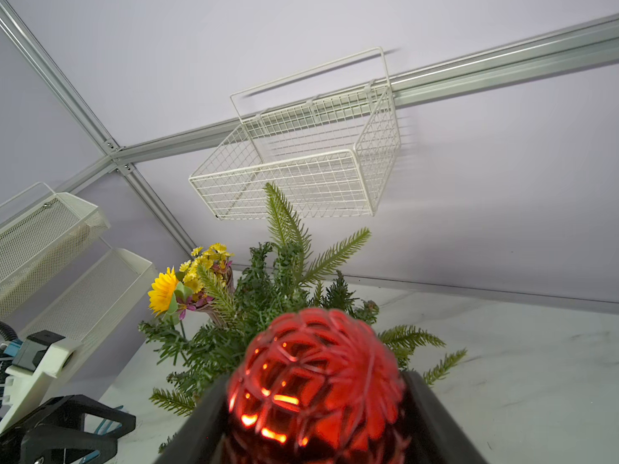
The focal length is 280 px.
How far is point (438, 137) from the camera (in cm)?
40.0
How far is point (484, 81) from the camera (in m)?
0.316
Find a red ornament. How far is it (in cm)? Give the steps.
Pixel: (316, 385)
Edges: (227, 397), (402, 397)
Size in the image = 402 - 227 = 175 px
Actual size: about 4.6 cm
Depth = focal length * actual size / size in the image = 280 * 4.6 / 175 = 7.4 cm
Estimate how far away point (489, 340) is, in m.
0.475
